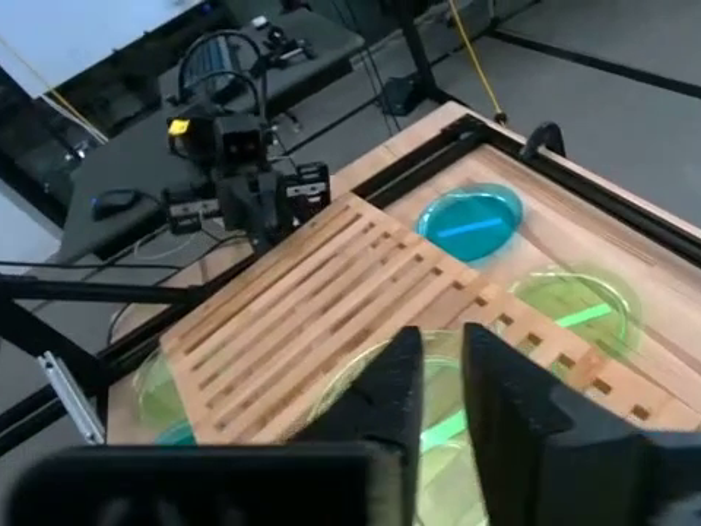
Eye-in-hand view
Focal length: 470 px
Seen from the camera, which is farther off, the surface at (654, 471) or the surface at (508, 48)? The surface at (508, 48).
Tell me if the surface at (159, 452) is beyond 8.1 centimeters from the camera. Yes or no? No.
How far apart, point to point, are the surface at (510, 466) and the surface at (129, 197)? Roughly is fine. 113 centimeters.
